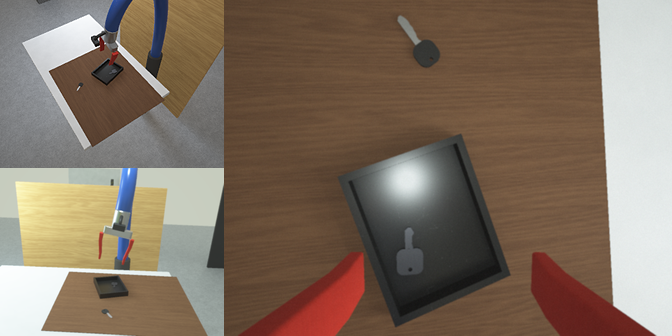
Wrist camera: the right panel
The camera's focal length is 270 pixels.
How far from the spot at pixel (665, 43) is the key @ (409, 256)? In millimeters, please.

389

What depth does the camera see the key @ (409, 256) at? In millimeters, please.

272

Estimate the camera's range to the tray @ (436, 223). In millimeters, please.

280

